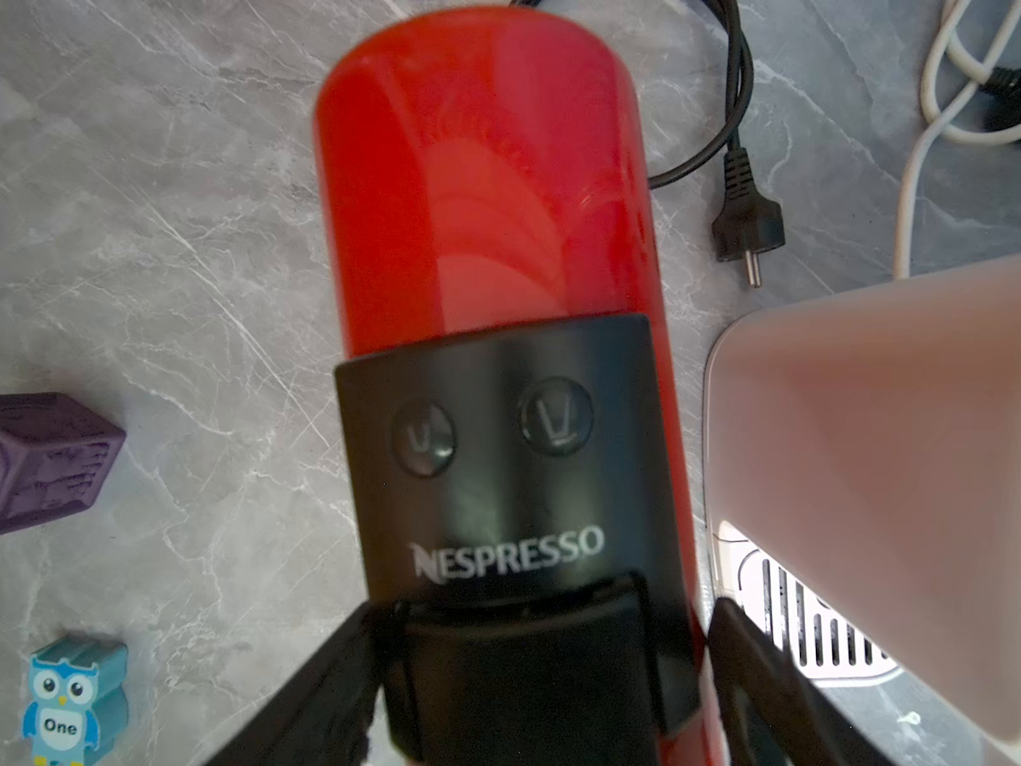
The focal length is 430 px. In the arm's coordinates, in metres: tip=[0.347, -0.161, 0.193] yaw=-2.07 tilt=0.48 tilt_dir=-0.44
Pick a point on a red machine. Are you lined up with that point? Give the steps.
Red machine: pixel (480, 167)
Going straight down, the gripper lands at: (549, 622)
Gap right in the picture ≈ -0.012 m
Gap up in the picture ≈ 0.086 m
Picture right, in the arm's axes = (cos(yaw), sin(yaw)) = (cos(-2.07), sin(-2.07)) = (-0.479, -0.878)
Picture up, in the arm's axes = (-sin(yaw), cos(yaw)) = (0.878, -0.479)
Move = gap right × picture right + gap up × picture up = -0.012 × (-0.479, -0.878) + 0.086 × (0.878, -0.479) = (0.081, -0.031) m
Target = tip + move = (0.347, -0.161) + (0.081, -0.031) = (0.428, -0.192) m
Distance to move = √(0.081² + (-0.031)²) = 0.087 m
Lined up (within 0.02 m)? 0.087 ≥ 0.02, so no
